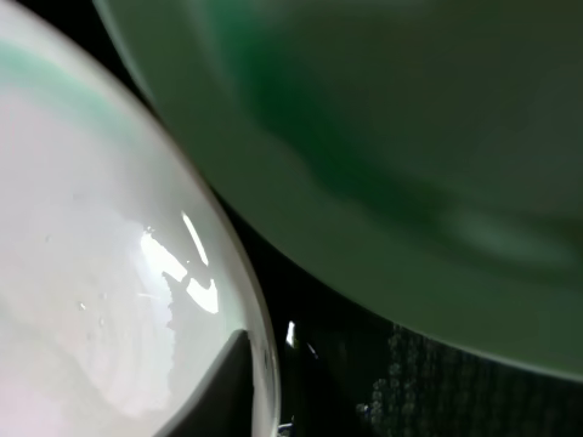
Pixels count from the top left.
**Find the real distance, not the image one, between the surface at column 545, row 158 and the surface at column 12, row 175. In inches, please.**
4.8

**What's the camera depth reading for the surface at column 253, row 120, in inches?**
3.3

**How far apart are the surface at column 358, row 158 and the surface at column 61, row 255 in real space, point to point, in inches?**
3.1

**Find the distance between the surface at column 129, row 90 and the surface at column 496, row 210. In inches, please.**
3.3

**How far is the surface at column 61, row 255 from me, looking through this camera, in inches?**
3.8

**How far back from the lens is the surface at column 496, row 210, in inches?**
3.5

